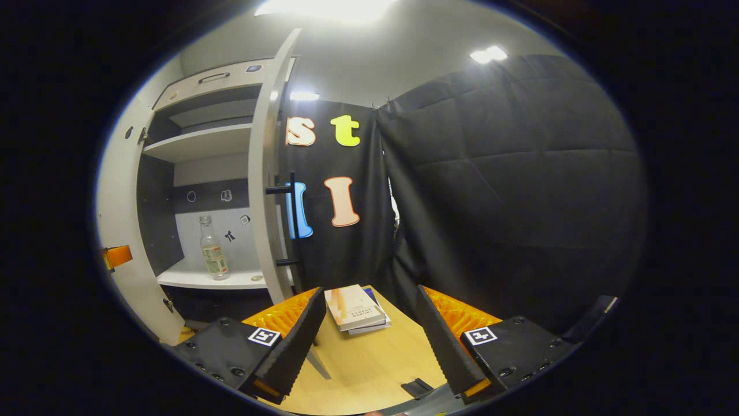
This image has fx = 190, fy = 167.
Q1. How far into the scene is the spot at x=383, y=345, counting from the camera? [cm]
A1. 48.5

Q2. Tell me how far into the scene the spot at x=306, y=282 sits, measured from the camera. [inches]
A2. 35.1

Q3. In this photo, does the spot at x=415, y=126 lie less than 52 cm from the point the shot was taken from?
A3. No.

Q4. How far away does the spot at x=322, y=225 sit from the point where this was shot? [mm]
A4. 969

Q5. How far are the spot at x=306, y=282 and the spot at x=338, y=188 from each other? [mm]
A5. 633

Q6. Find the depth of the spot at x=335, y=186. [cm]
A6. 103.0

